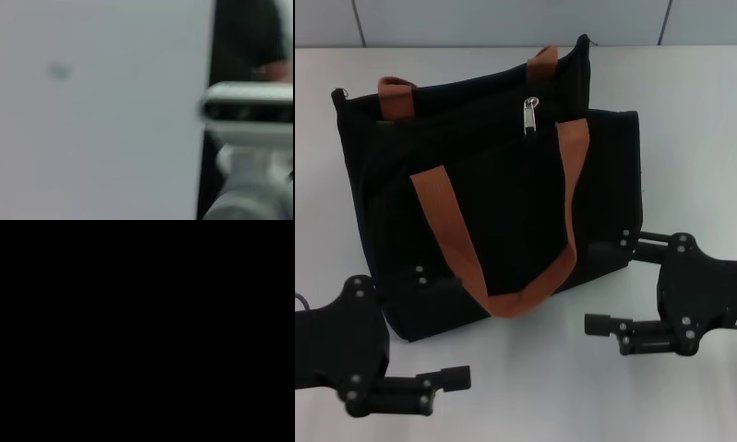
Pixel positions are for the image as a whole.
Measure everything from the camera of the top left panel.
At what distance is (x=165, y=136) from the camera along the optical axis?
0.846 m

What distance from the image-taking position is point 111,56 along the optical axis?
33.12 inches

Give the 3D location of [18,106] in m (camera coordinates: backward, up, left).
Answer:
(-0.859, 0.005, 0.169)

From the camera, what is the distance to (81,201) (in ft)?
2.815

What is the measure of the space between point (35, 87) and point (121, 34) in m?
0.134

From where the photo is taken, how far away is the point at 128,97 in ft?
2.772

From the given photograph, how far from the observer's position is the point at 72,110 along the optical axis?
2.798ft

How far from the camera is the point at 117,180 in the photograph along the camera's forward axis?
853mm

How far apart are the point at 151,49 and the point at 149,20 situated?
39mm

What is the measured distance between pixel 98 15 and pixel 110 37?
0.109 ft

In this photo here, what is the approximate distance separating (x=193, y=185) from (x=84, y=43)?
0.236m

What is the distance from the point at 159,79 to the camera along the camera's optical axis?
839mm

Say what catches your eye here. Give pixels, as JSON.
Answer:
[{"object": "person", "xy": [245, 30]}]

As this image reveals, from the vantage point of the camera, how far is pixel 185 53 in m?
0.832

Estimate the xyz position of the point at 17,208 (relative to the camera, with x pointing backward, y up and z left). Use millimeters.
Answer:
(-865, -128, 169)
